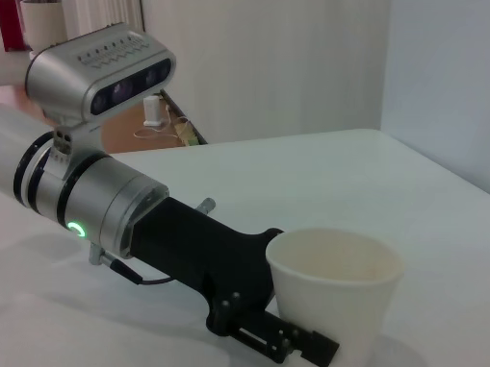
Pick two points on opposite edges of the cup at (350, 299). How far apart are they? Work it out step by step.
Real size: about 6.5 cm
Edge pixels: (280, 315), (394, 290)
Size in pixels = sqrt((394 - 280)^2 + (315 - 290)^2) = 117 px
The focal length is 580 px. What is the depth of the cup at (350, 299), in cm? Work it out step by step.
Depth = focal length * real size / size in pixels = 580 * 6.5 / 117 = 32.2 cm
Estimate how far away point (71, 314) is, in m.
0.408
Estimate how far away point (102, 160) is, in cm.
35.4
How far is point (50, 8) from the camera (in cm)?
340.9
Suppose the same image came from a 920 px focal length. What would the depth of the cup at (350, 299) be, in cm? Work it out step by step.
Depth = focal length * real size / size in pixels = 920 * 6.5 / 117 = 51.1 cm
